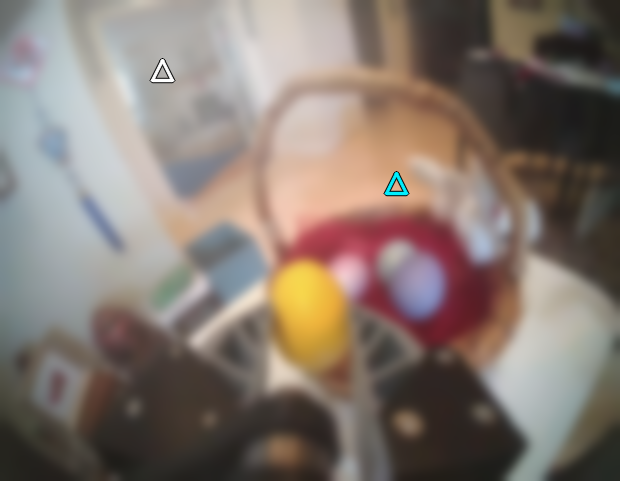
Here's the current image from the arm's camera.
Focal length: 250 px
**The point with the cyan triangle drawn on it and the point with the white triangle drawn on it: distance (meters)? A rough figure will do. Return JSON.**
{"estimate_m": 4.4}

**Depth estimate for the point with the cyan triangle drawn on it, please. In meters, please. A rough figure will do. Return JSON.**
{"estimate_m": 2.1}

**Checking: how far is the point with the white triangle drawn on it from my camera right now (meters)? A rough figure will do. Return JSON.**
{"estimate_m": 3.7}

